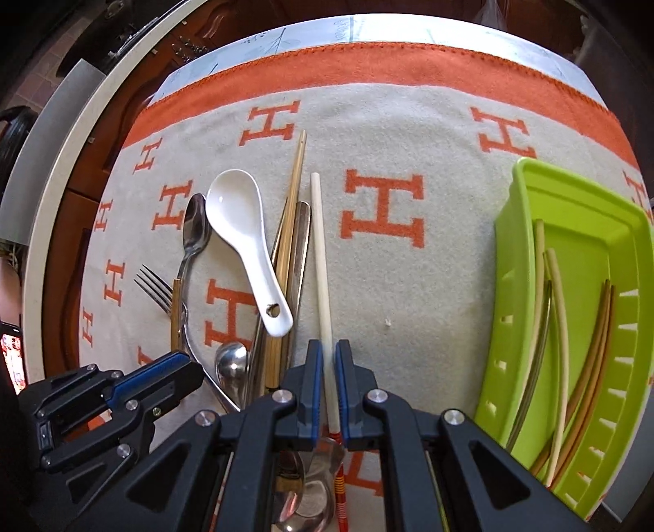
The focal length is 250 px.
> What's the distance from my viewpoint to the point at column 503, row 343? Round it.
The point at column 503, row 343 sits about 4 inches away.
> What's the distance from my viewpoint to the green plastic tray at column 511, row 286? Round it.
The green plastic tray at column 511, row 286 sits about 3 inches away.
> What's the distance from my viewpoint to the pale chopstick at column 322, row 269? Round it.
The pale chopstick at column 322, row 269 sits about 5 inches away.
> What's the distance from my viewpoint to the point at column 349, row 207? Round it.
The point at column 349, row 207 sits about 5 inches away.
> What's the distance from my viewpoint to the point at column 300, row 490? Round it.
The point at column 300, row 490 sits about 4 inches away.
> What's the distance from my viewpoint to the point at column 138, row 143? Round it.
The point at column 138, row 143 sits about 9 inches away.
